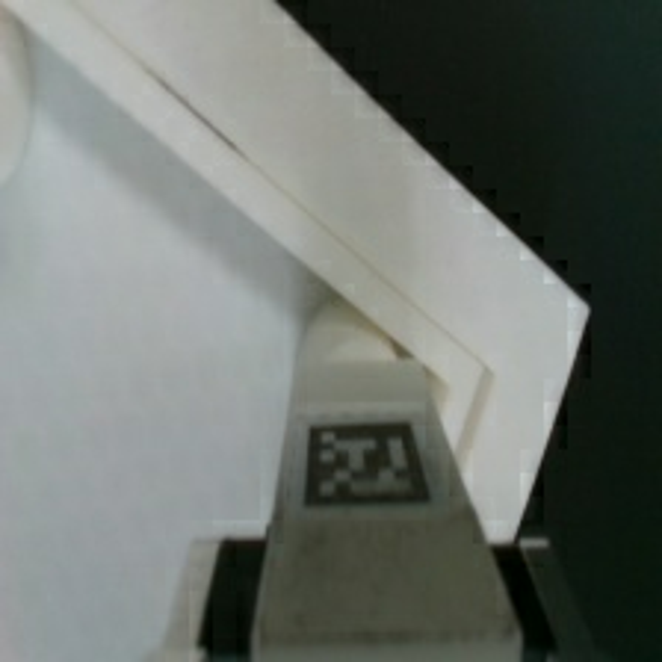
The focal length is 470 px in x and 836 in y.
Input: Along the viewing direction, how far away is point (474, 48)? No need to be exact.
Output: From where the picture was taken, point (474, 48) is about 136 mm away.
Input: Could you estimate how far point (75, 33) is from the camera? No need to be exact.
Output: In this image, the depth of point (75, 33) is roughly 100 mm.
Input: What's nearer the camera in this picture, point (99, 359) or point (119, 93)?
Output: Between point (99, 359) and point (119, 93), the one closer to the camera is point (119, 93).
